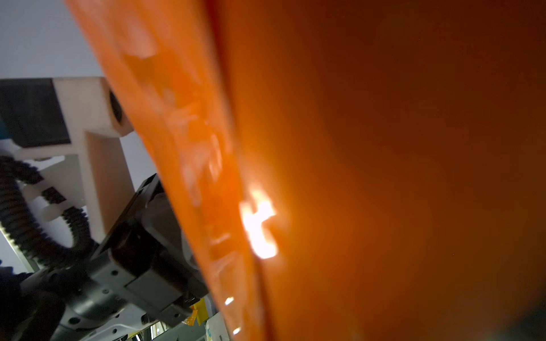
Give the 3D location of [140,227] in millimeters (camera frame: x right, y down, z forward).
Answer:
(-80, 35, 113)

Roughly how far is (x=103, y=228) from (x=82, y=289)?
0.189 ft

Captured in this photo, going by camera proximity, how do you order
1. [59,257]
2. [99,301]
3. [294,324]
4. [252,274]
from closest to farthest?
[294,324]
[252,274]
[59,257]
[99,301]

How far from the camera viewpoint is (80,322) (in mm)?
129

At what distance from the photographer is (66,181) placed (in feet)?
0.369

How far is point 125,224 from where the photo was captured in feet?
0.371

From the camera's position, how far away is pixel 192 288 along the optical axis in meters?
0.123

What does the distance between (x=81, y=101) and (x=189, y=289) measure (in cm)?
11.5

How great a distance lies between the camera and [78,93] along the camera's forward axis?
0.312 feet

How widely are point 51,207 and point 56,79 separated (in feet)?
0.231

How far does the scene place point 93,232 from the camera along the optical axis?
107mm

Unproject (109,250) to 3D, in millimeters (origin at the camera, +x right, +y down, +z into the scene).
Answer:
(-85, 41, 97)

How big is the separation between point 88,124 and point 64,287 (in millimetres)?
109

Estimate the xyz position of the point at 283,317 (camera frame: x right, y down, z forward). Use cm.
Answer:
(0.3, 5.5, 7.3)

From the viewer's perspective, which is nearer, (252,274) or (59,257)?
(252,274)

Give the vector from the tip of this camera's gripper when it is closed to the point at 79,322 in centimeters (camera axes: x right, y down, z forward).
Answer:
(-13.2, 4.9, 3.5)

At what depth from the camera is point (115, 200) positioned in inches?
4.61

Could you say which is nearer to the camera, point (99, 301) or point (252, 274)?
point (252, 274)

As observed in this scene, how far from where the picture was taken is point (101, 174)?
0.106 meters

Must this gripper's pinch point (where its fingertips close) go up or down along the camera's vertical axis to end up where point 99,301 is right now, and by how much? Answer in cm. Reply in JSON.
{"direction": "down", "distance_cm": 3.6}

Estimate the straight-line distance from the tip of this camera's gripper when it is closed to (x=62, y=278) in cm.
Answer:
14.8

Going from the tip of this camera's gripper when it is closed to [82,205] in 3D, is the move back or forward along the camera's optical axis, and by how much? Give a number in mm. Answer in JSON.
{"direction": "forward", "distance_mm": 25}

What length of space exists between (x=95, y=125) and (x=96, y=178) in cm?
2.7

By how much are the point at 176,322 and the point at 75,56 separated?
560 mm

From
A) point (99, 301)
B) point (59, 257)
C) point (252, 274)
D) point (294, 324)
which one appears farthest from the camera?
point (99, 301)

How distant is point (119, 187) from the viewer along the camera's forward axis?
122 millimetres
